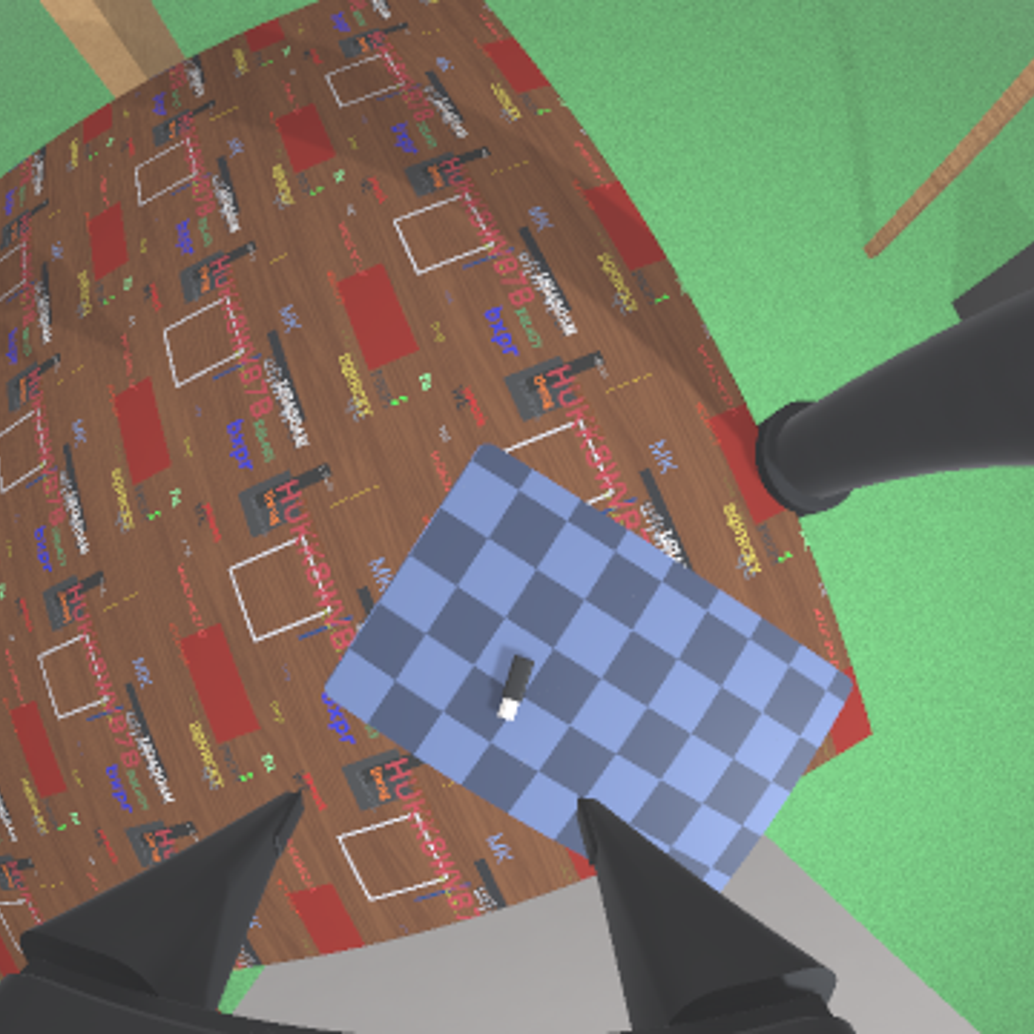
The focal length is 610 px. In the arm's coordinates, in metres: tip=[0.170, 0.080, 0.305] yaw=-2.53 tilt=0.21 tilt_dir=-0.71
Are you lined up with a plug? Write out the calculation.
Plug: pixel (515, 685)
Going straight down, the gripper lands at: (487, 664)
Gap right in the picture ≈ 0.020 m
Gap up in the picture ≈ -0.013 m
Picture right, in the arm's axes = (cos(yaw), sin(yaw)) = (cos(-2.53), sin(-2.53)) = (-0.819, -0.574)
Picture up, in the arm's axes = (-sin(yaw), cos(yaw)) = (0.574, -0.819)
Move = gap right × picture right + gap up × picture up = 0.020 × (-0.819, -0.574) + (-0.013) × (0.574, -0.819) = (-0.024, -0.001) m
Goal = tip + move = (0.170, 0.080) + (-0.024, -0.001) = (0.146, 0.079) m
Distance to move = √((-0.024)² + (-0.001)²) = 0.024 m
Lined up (within 0.02 m)? 0.024 ≥ 0.02, so no
